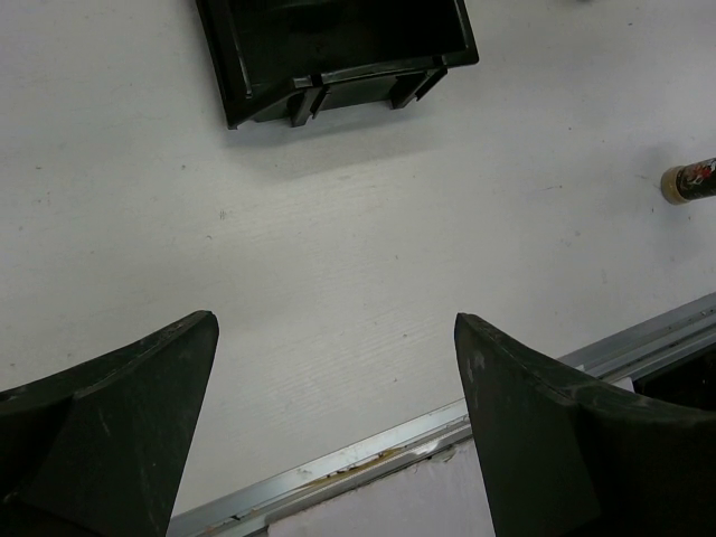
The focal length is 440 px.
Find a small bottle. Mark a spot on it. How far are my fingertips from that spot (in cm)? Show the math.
Where the fingertips would meet: at (333, 322), depth ≈ 14.9 cm
Small bottle: at (685, 184), depth ≈ 43.6 cm
Ahead = object depth - fingertip depth = 43.6 - 14.9 = 28.7 cm
Right of the fingertips ≈ 34.2 cm
Down from the fingertips ≈ -10.6 cm
Total distance = √(ahead² + right² + down²) = √(28.7² + 34.2² + (-10.6)²) = 45.9 cm
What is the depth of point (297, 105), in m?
0.313
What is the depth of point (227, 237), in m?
0.333
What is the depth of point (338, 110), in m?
0.363
